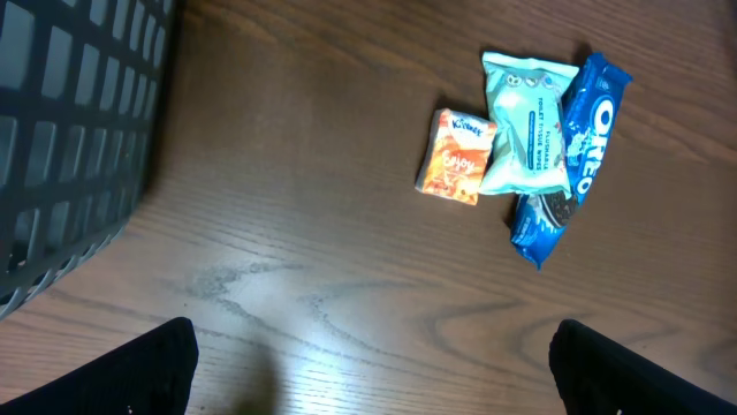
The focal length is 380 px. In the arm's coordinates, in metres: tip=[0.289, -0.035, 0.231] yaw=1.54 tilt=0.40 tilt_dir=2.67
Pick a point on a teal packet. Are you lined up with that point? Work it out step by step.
Teal packet: at (527, 82)
Where the gripper would land: (321, 219)
Gap right in the image ≈ 0.168 m
Gap up in the image ≈ 0.118 m
Image right, in the arm's axes = (cos(yaw), sin(yaw)) = (cos(1.54), sin(1.54)) = (0.031, 1.000)
Image up, in the arm's axes = (-sin(yaw), cos(yaw)) = (-1.000, 0.031)
Move = gap right × image right + gap up × image up = 0.168 × (0.031, 1.000) + 0.118 × (-1.000, 0.031) = (-0.113, 0.172) m
New position = tip + move = (0.289, -0.035) + (-0.113, 0.172) = (0.176, 0.137) m
Distance to move = √((-0.113)² + 0.172²) = 0.206 m
Lined up (within 0.02 m)? 0.206 ≥ 0.02, so no
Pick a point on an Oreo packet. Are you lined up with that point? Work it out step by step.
Oreo packet: at (546, 211)
Where the gripper would land: (321, 219)
Gap right in the image ≈ 0.198 m
Gap up in the image ≈ 0.010 m
Image right, in the arm's axes = (cos(yaw), sin(yaw)) = (cos(1.54), sin(1.54)) = (0.031, 1.000)
Image up, in the arm's axes = (-sin(yaw), cos(yaw)) = (-1.000, 0.031)
Move = gap right × image right + gap up × image up = 0.198 × (0.031, 1.000) + 0.010 × (-1.000, 0.031) = (-0.004, 0.198) m
New position = tip + move = (0.289, -0.035) + (-0.004, 0.198) = (0.285, 0.163) m
Distance to move = √((-0.004)² + 0.198²) = 0.198 m
Lined up (within 0.02 m)? 0.198 ≥ 0.02, so no
